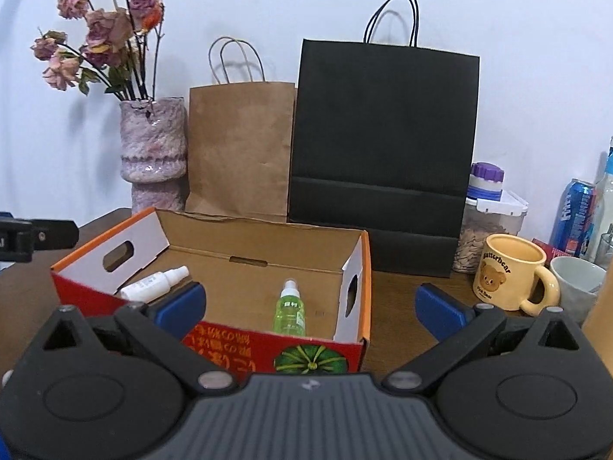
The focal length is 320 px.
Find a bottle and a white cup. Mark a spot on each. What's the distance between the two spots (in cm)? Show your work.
Bottle: pixel (290, 316), depth ~ 31.6 cm
White cup: pixel (582, 278), depth ~ 34.6 cm
Gap across the image ~ 42.4 cm
Depth gap = 34.6 - 31.6 = 3.0 cm
Straight-line distance = sqrt(gap across the image**2 + depth gap**2) = sqrt(42.4**2 + 3.0**2) = 42.5 cm
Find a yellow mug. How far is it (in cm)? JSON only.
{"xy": [511, 263], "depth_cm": 35.0}
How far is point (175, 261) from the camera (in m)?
0.452
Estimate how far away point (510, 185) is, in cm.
50.7
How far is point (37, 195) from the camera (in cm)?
78.5
